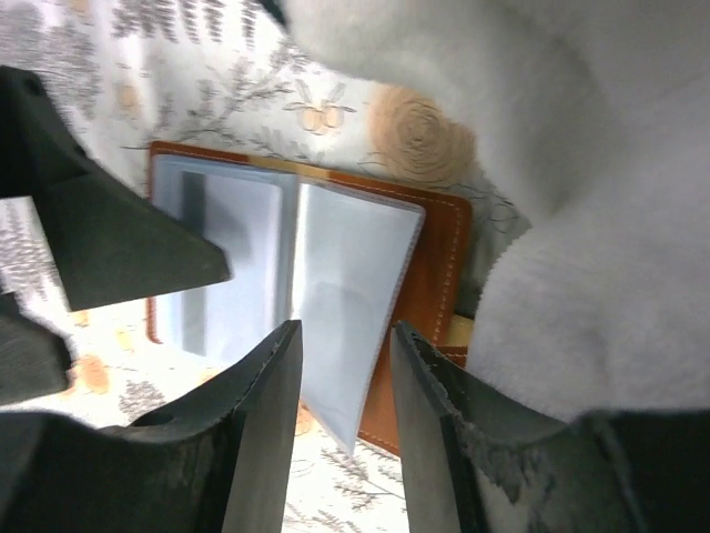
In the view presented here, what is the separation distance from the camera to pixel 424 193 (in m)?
0.175

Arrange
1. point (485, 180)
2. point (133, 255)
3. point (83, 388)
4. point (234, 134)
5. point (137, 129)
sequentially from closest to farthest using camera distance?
point (485, 180)
point (133, 255)
point (234, 134)
point (137, 129)
point (83, 388)

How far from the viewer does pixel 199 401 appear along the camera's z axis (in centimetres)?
8.4

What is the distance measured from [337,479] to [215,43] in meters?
0.203

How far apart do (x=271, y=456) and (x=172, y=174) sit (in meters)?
0.164

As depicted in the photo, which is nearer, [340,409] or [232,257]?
[340,409]

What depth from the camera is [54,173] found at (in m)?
0.186

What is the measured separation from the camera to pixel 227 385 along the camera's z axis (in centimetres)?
9.2

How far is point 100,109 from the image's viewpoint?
244 millimetres

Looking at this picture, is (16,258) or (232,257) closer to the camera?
(232,257)

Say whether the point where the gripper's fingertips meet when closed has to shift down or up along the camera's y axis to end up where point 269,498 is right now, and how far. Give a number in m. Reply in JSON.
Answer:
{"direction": "down", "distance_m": 0.024}

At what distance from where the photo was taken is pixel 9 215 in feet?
0.989

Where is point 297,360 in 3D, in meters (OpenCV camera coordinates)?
(-0.016, 0.027, 0.136)

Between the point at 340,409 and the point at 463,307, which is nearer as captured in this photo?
the point at 463,307

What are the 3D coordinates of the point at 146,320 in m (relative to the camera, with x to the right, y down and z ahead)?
(-0.114, 0.030, 0.261)

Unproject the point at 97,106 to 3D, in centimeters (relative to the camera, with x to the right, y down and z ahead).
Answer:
(-13.3, -8.3, 24.5)

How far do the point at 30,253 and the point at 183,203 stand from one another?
6.00 inches

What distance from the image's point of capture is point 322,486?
229mm

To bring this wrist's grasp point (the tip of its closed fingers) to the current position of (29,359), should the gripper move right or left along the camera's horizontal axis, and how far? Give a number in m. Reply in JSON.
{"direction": "left", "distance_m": 0.062}

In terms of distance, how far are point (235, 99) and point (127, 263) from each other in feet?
0.271

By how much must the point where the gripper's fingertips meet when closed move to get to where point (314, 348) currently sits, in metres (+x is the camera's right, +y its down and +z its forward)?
(-0.013, 0.013, 0.046)

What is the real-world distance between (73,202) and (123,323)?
0.105 meters

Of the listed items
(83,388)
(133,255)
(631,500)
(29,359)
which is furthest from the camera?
(83,388)

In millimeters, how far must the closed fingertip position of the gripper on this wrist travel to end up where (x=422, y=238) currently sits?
44

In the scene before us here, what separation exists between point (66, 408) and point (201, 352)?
5.94 inches

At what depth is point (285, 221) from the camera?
0.196m

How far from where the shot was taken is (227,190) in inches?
8.06
